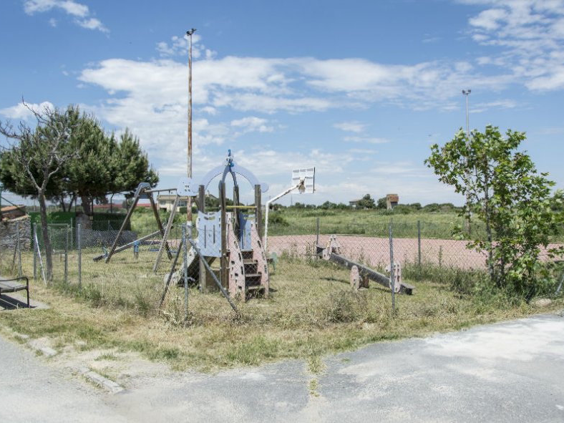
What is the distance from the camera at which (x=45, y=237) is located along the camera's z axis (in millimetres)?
12638

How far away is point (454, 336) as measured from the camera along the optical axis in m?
7.32

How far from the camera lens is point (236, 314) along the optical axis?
26.8 feet

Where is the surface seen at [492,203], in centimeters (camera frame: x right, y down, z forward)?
(395, -15, 985)

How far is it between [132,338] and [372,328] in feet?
11.2

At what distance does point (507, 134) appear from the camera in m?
9.86

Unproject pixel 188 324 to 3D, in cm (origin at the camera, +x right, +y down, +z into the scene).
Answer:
(-138, 168, 804)

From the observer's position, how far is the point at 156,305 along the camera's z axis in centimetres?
887

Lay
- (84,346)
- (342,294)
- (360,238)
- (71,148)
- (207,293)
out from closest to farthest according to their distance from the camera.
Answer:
(84,346), (342,294), (207,293), (71,148), (360,238)

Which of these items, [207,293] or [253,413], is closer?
[253,413]

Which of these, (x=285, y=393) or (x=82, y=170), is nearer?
(x=285, y=393)

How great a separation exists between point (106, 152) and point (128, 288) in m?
18.3

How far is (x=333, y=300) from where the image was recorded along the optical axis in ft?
27.7

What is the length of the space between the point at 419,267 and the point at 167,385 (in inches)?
363

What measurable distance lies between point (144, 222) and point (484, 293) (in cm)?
4088

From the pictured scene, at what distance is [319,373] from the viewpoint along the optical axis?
19.2ft

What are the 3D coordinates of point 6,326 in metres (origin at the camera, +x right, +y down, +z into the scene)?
(-4.28, 1.80, 8.58)

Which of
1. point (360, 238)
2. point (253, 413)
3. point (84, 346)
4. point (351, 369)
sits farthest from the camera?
point (360, 238)

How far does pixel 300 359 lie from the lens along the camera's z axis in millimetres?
6380

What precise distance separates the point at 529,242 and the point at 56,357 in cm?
798

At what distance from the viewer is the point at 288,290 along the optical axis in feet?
39.0

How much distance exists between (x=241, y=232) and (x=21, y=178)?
61.4 ft

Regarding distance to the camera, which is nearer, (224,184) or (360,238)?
(224,184)
